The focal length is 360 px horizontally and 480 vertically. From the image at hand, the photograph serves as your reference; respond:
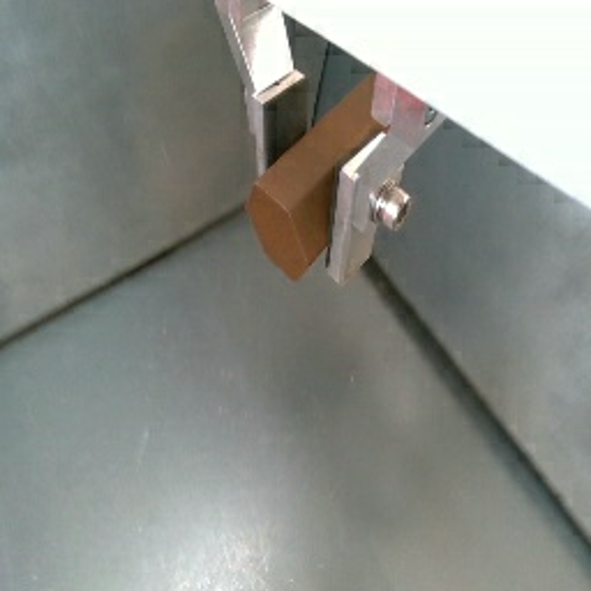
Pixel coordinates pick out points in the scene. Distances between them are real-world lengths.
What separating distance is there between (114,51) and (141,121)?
1.35 inches

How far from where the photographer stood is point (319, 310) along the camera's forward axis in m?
0.249

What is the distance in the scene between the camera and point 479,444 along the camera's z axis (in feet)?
0.691

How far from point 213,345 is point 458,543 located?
0.536 feet

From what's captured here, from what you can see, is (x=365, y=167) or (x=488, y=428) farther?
(x=488, y=428)

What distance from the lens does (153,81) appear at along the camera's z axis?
0.242 meters

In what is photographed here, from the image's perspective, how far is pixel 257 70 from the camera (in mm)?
126

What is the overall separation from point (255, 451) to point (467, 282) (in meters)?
0.148

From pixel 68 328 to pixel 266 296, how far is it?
0.133m

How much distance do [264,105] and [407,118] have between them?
0.168 feet

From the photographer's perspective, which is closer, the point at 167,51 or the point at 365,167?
the point at 365,167

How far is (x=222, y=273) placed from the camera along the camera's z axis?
0.855 feet

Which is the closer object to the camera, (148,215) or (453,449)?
(453,449)

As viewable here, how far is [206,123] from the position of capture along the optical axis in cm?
25.9

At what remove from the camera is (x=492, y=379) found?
20.8 centimetres

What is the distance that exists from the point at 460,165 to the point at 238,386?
17.4 centimetres

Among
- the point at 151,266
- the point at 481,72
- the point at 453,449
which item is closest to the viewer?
the point at 481,72

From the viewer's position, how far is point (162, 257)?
267 millimetres

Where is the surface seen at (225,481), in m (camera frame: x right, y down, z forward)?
(-0.035, 0.076, 0.199)

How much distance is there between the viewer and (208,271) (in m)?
0.262

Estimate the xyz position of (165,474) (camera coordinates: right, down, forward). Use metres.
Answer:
(-0.069, 0.074, 0.200)

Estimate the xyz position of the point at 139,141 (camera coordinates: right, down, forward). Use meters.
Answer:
(-0.101, -0.079, 0.243)

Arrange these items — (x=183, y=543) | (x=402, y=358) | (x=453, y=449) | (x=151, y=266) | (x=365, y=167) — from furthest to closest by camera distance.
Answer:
1. (x=151, y=266)
2. (x=402, y=358)
3. (x=453, y=449)
4. (x=183, y=543)
5. (x=365, y=167)
